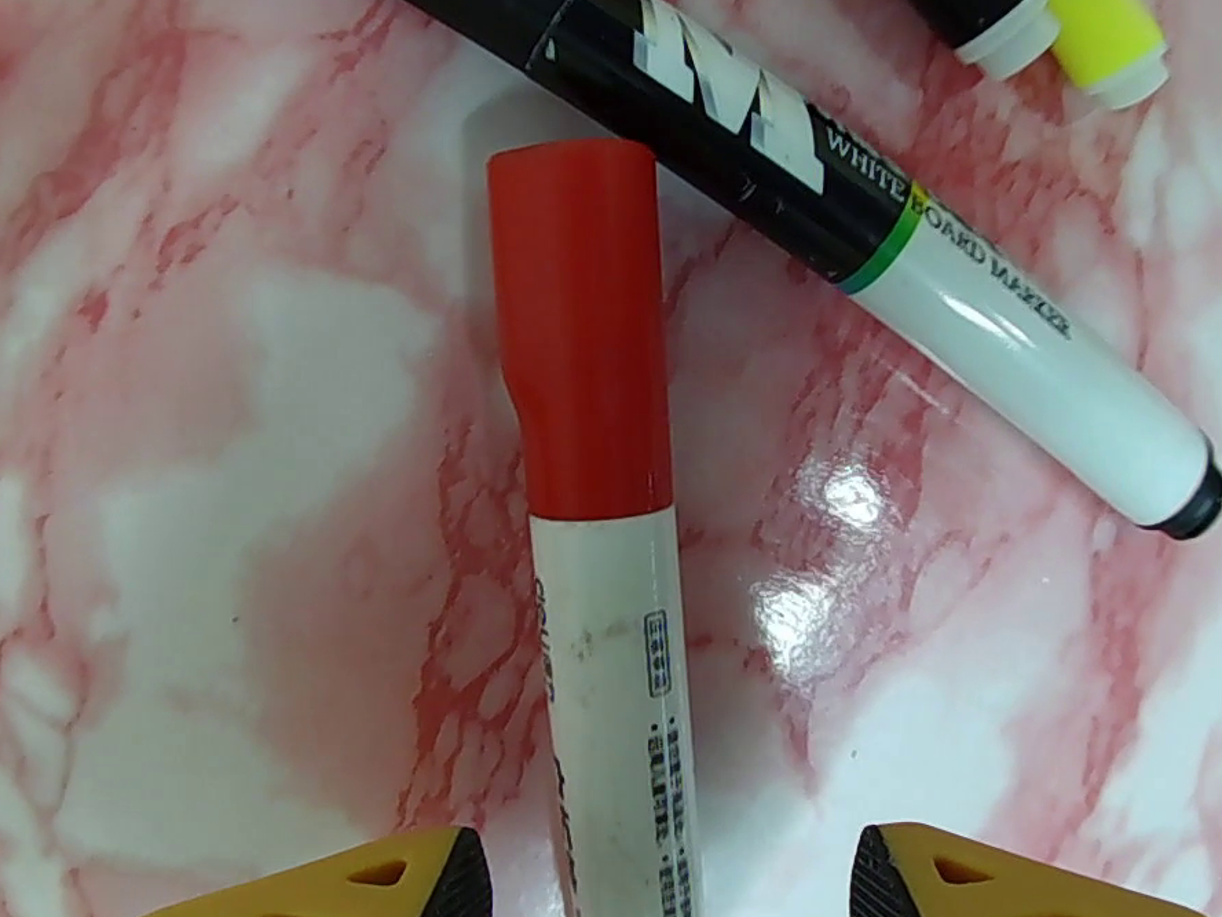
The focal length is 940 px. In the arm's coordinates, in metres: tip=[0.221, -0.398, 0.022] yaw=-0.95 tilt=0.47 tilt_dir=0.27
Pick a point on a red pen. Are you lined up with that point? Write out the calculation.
Red pen: pixel (618, 649)
Going straight down, the gripper lands at: (613, 827)
Error right in the picture ≈ 0.001 m
Error up in the picture ≈ 0.022 m
Picture right, in the arm's axes = (cos(yaw), sin(yaw)) = (cos(-0.95), sin(-0.95)) = (0.582, -0.813)
Picture up, in the arm's axes = (-sin(yaw), cos(yaw)) = (0.813, 0.582)
Move = error right × picture right + error up × picture up = 0.001 × (0.582, -0.813) + 0.022 × (0.813, 0.582) = (0.018, 0.012) m
Target = tip + move = (0.221, -0.398) + (0.018, 0.012) = (0.239, -0.386) m
Length of the move = √(0.018² + 0.012²) = 0.022 m
Lined up (within 0.02 m)? 0.022 ≥ 0.02, so no
